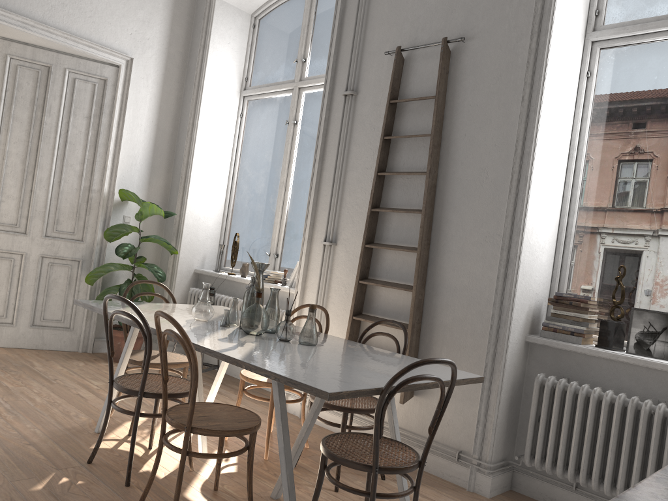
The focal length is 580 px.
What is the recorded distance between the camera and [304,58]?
5.61 m

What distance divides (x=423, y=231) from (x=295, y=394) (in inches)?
66.6

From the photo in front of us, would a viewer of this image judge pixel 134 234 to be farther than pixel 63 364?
Yes

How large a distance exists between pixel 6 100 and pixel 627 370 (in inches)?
216

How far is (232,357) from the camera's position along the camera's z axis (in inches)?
95.3

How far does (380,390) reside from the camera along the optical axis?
7.35 ft

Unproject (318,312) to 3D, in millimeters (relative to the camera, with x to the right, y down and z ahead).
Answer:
(-123, 442, 4460)

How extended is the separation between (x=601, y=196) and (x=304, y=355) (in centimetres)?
217

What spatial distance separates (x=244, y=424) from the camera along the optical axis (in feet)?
8.60

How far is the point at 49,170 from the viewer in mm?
5448

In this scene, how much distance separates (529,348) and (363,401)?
1.08 meters

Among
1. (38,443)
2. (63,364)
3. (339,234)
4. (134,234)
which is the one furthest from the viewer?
(134,234)

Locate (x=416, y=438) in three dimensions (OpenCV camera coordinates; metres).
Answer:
(0.53, 1.18, 3.74)

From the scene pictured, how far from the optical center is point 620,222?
3497 millimetres

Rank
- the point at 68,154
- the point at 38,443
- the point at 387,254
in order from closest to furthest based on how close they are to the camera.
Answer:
the point at 38,443 → the point at 387,254 → the point at 68,154

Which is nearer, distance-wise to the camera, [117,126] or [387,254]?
[387,254]

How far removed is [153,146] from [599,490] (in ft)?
16.3

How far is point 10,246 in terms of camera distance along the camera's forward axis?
536 cm

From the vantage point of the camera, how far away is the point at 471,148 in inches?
145

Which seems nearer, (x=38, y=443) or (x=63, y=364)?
(x=38, y=443)

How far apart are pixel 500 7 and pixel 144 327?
2.87 metres

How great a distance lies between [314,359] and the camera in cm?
265

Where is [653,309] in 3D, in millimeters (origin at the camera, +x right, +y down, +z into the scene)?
(1838, 311, 3330)
